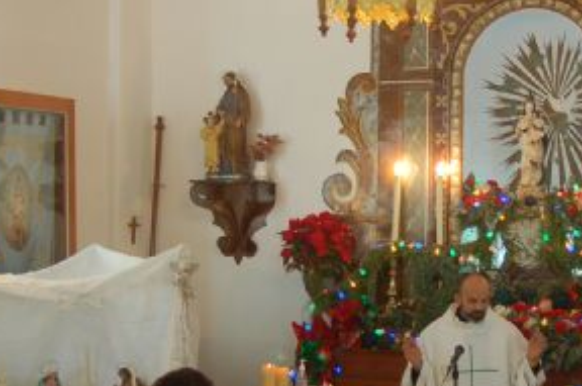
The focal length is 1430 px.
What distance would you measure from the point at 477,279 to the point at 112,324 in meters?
2.33

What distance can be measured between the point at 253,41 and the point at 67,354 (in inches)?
149

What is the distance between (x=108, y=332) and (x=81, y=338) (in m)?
0.16

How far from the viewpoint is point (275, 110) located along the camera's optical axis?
11.7 m

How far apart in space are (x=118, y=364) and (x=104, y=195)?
2.84 m

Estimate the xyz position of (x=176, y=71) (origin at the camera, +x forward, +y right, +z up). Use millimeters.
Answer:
(12031, -948, 1008)

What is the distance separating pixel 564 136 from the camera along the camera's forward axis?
1072cm

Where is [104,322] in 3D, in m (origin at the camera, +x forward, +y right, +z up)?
(8.95, -1.16, -0.80)

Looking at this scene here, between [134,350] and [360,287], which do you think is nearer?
[134,350]

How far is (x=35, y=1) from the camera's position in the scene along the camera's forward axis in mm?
10735

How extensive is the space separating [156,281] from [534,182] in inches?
124

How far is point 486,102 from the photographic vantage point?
36.2 ft

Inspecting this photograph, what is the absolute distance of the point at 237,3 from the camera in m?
11.8

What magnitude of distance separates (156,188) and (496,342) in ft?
12.6

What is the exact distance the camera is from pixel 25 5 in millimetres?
10619

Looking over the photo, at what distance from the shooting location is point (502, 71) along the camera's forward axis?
11.0 metres

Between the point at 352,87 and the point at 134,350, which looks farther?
the point at 352,87

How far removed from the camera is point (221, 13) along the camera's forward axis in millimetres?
11885

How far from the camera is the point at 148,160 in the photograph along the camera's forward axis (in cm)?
1205

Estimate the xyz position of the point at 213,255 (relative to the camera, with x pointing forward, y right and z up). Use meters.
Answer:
(11.92, -0.64, -0.52)

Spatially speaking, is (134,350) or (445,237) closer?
(134,350)
